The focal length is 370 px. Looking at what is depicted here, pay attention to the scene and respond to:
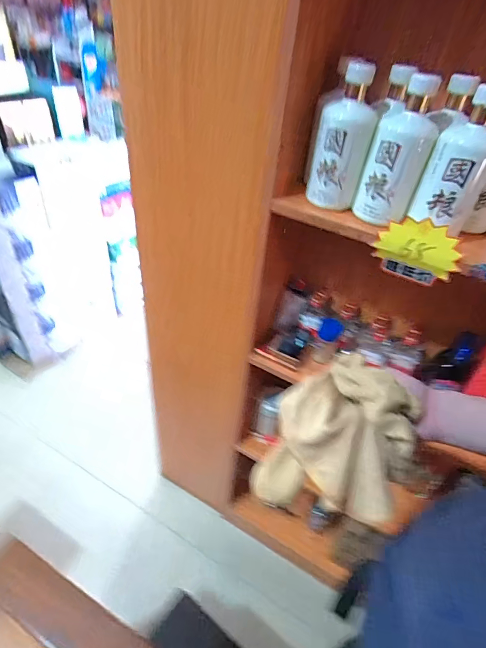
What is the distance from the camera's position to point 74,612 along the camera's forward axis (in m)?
0.552

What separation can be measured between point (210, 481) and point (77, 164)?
1.532m

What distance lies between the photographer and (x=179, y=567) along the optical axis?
4.392 feet

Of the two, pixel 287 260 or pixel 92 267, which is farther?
pixel 92 267

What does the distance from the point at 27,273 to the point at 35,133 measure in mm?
744

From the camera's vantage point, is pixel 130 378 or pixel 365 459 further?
pixel 130 378

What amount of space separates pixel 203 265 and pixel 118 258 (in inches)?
47.50

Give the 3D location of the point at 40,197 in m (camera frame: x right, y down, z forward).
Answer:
(-0.920, -0.577, 1.700)

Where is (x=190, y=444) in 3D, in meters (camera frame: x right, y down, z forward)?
(-0.199, 0.458, 1.418)

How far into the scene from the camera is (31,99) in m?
1.761

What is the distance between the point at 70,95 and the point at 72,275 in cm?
91.9

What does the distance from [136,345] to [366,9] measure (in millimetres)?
1963

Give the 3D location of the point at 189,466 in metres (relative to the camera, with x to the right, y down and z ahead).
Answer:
(-0.206, 0.548, 1.438)

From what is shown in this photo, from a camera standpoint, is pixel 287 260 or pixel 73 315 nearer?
pixel 287 260

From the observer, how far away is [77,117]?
2.018 meters

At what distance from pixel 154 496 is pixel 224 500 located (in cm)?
30.1

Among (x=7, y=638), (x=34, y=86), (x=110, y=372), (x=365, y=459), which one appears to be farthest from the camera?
(x=110, y=372)

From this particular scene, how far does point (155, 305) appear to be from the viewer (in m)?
1.144

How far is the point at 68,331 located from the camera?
6.599 ft

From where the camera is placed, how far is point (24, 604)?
54.9 cm

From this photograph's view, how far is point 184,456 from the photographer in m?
1.428

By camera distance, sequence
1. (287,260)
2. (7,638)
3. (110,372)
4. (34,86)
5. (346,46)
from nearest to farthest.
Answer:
1. (7,638)
2. (346,46)
3. (287,260)
4. (34,86)
5. (110,372)

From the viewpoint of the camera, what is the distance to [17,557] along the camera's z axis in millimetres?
587
